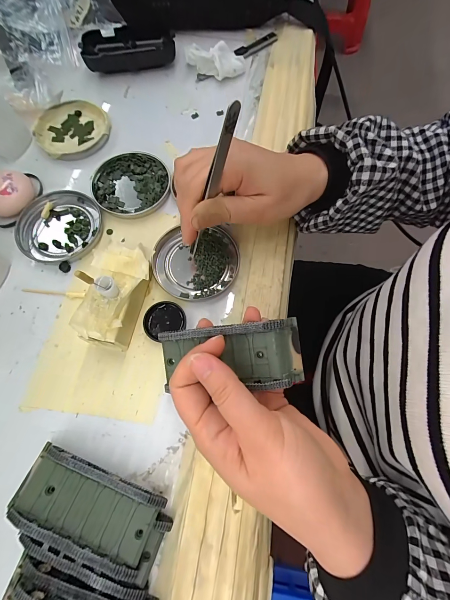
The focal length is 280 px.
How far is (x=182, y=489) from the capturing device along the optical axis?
204mm

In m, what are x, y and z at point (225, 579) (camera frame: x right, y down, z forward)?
(0.000, 0.183, 0.182)

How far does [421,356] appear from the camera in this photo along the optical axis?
0.172 meters

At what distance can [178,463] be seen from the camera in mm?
211

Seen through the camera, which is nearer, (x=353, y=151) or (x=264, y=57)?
(x=353, y=151)

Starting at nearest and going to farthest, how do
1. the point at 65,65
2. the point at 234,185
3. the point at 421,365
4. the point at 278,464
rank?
1. the point at 278,464
2. the point at 421,365
3. the point at 234,185
4. the point at 65,65

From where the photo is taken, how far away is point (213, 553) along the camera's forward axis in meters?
0.187

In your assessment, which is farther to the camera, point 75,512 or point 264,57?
point 264,57

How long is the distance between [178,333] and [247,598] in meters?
0.178

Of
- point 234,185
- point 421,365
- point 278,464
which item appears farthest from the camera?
point 234,185

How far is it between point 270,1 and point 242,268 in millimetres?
377

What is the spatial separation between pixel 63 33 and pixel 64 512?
513mm

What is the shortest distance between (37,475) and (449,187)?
1.445ft

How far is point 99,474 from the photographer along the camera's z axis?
0.187 m

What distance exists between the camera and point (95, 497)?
0.604 ft

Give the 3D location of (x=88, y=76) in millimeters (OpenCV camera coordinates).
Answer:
(-170, -278, 346)

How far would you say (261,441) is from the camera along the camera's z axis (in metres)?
0.141

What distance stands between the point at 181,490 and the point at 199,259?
18.8 cm

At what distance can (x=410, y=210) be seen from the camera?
287mm

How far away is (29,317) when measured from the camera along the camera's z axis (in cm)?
24.7

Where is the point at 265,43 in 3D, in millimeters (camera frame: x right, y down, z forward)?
(54, -340, 369)

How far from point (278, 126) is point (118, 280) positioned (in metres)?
0.265

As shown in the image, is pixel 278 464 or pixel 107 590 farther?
pixel 107 590
